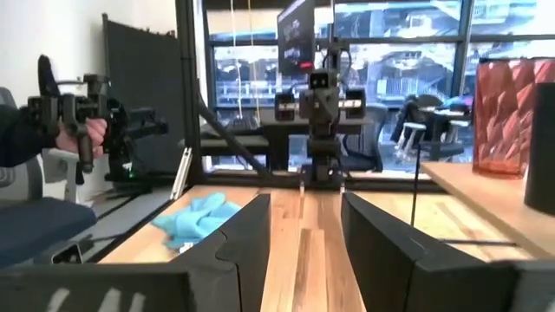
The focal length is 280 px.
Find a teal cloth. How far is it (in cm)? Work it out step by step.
Pixel: (187, 225)
Opposite edges: (167, 234), (232, 202)
Span in the image = sqrt((232 - 167)^2 + (234 - 202)^2) = 72 px
True span: about 13.0 cm
Depth = focal length * true span / span in the image = 280 * 13.0 / 72 = 50.6 cm
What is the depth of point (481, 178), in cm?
39.3
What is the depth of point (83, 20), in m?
2.712
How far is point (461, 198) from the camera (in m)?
0.345
